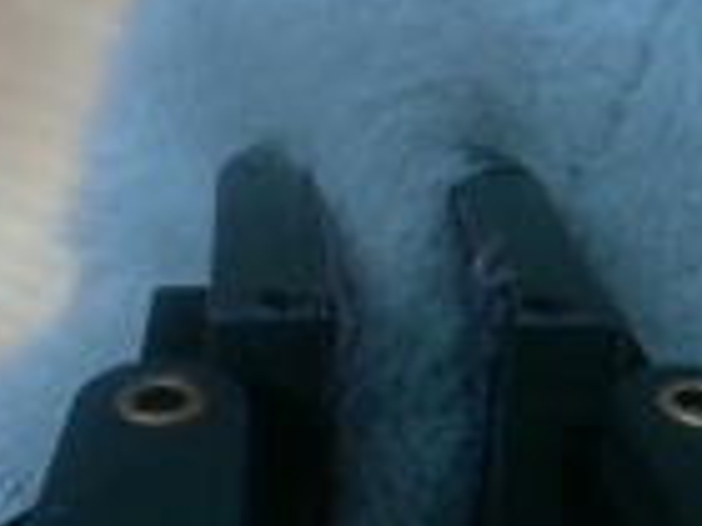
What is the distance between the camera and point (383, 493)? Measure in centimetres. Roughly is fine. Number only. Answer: 9
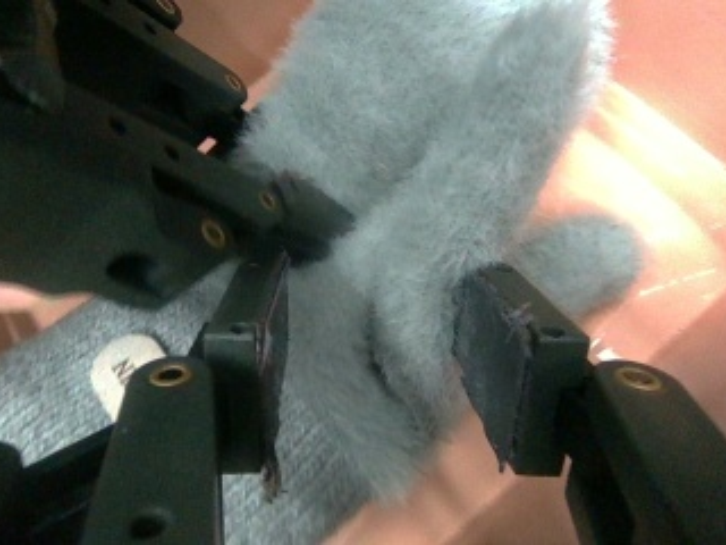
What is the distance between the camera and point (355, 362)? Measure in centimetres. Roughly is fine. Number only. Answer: 12
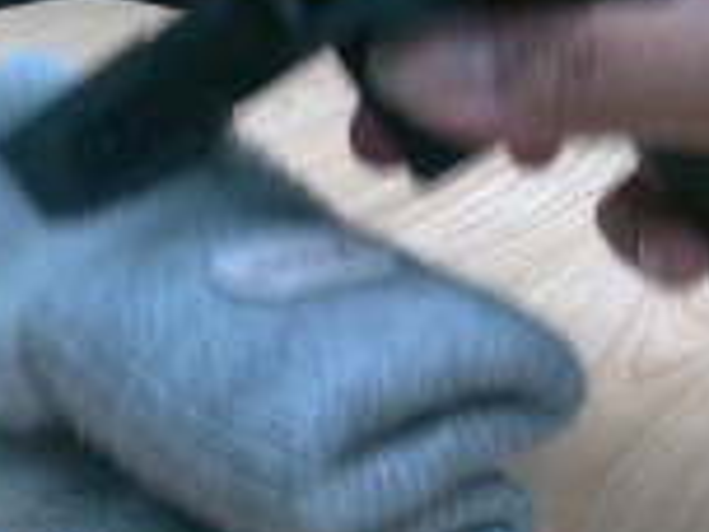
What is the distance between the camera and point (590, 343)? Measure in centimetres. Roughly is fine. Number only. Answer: 31
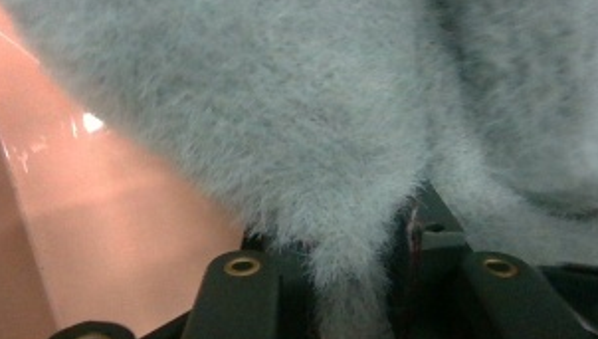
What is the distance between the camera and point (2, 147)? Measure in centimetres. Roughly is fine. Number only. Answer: 12
